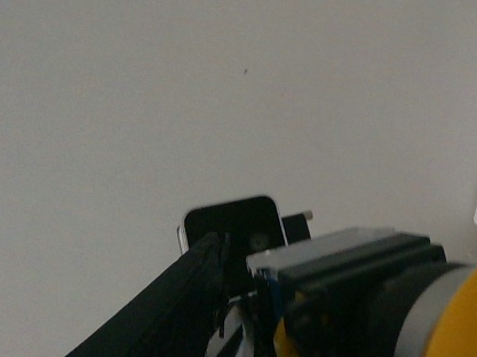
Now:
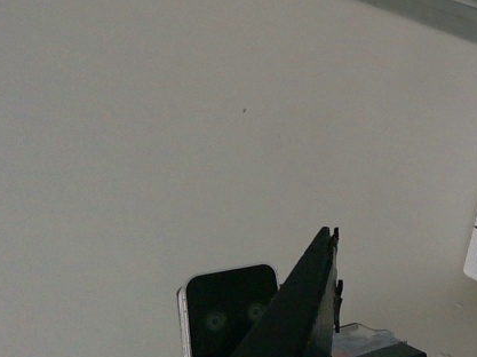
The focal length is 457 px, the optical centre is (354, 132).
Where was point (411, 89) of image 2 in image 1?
[414, 41]
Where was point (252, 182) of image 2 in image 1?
[259, 143]
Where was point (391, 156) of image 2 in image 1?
[397, 109]
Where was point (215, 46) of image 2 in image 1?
[212, 6]
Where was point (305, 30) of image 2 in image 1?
out of view
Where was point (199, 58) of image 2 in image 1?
[197, 20]
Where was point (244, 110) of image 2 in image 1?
[246, 71]
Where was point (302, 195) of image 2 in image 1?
[310, 153]
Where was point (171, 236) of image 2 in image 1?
[182, 200]
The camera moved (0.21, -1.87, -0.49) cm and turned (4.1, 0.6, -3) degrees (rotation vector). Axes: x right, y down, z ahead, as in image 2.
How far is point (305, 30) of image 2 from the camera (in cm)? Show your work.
Same point in image 1: out of view, so can't triangulate
Depth by eye ≈ 76.1 cm
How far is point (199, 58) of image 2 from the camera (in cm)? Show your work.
Same point in image 1: (197, 20)
Lens distortion: small
Corrected for the turn = (197, 20) rotated by (-4.1, -0.6, 3) degrees = (199, 46)
Parallax in y = 46 − 58 = -12 px
Pixels from centre = 46 − 132 = -86 px
Depth = (focal length × move down − pixels from centre × move ahead) ÷ parallax = (457 × (-1.87) − (-86) × (-0.49)) ÷ (-12) = (-854.59 − 42.14) ÷ (-12) = -896.73 ÷ (-12) = 74.7 cm
